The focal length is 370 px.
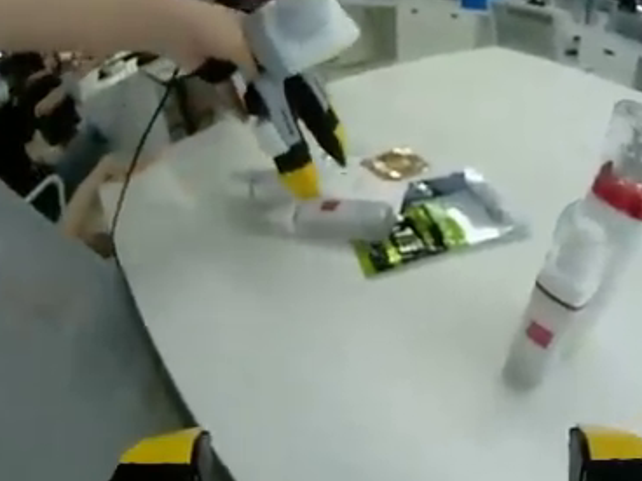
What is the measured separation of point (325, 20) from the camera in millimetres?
243

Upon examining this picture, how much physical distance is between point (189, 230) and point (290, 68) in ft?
0.679

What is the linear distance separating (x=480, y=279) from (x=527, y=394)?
0.105 m

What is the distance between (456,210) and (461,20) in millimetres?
2617

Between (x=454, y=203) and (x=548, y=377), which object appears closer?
(x=548, y=377)

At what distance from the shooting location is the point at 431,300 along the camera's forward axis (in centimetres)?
26.4

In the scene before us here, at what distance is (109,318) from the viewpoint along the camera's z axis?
31.0 cm

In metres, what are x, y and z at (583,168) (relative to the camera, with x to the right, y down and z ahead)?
(0.329, -0.102, 0.381)

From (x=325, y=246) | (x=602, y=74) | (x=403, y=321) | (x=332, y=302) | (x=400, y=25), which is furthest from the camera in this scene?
(x=400, y=25)

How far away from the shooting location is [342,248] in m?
0.325

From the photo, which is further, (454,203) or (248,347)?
(454,203)

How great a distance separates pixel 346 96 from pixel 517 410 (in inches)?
23.78

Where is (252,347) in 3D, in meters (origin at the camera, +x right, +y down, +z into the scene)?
(-0.052, 0.076, 0.258)

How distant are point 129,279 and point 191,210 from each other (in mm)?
115

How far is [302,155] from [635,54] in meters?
2.304

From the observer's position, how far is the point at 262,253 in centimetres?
33.7

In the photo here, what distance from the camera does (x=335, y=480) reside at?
0.575ft

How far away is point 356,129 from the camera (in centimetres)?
52.2

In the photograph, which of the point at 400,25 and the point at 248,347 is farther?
the point at 400,25

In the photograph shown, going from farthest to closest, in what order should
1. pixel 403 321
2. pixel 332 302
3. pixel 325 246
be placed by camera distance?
pixel 325 246 > pixel 332 302 > pixel 403 321

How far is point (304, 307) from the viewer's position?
0.917 ft

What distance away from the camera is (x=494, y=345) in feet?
0.732

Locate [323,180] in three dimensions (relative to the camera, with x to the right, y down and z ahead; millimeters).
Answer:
(2, -68, 415)
